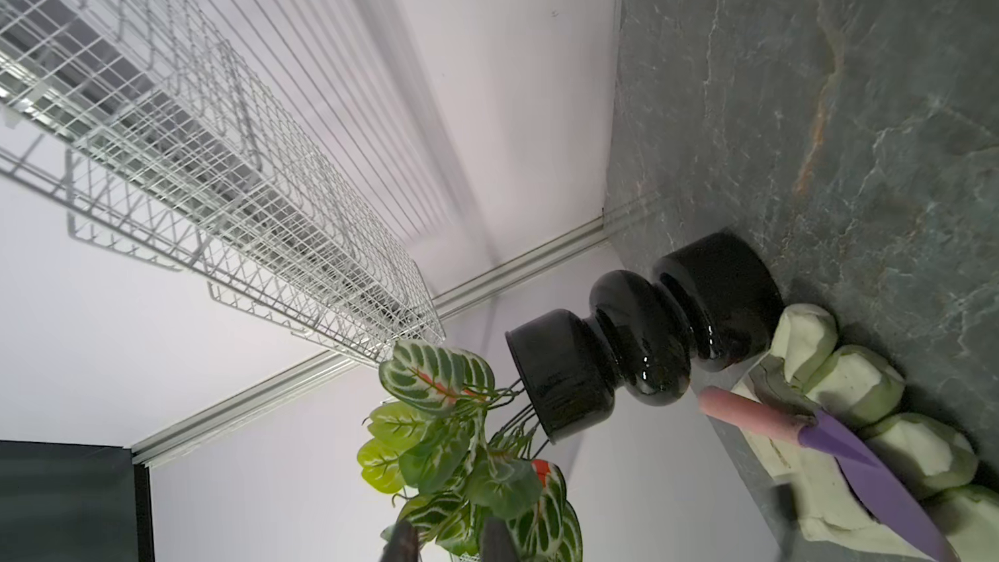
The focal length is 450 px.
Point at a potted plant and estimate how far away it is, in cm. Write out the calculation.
Position in the image: (474, 477)
Edges: (370, 414), (567, 501)
Apparent size = sqrt((567 - 370)^2 + (501 - 414)^2) = 215 px
Physical size ≈ 14.7 cm
Distance from the camera = focal length * physical size / apparent size = 450 * 14.7 / 215 = 30.8 cm
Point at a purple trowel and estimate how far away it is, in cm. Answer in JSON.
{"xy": [818, 433], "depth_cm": 29.8}
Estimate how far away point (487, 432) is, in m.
0.354
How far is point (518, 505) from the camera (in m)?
0.280
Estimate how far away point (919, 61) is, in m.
0.159
